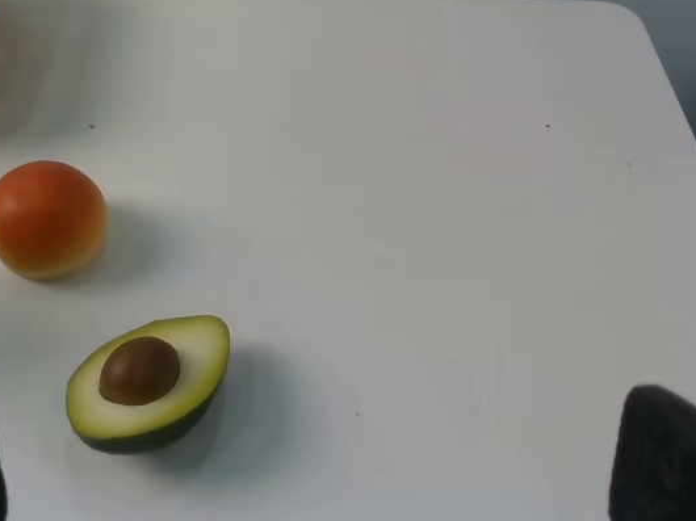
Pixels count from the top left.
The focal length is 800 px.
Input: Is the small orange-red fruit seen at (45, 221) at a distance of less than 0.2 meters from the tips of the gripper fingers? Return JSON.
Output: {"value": false}
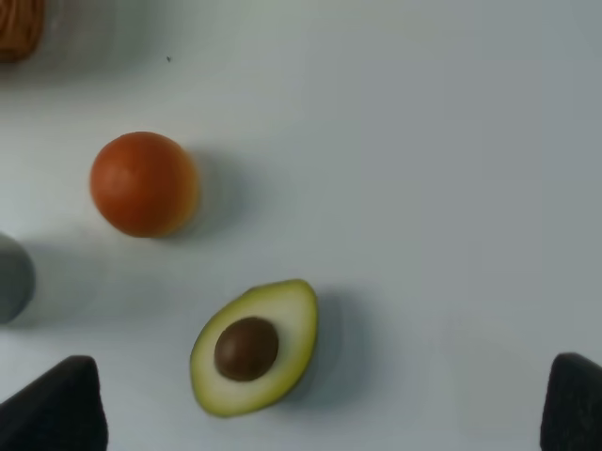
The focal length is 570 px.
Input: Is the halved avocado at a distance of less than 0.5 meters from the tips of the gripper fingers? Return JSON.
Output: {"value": true}
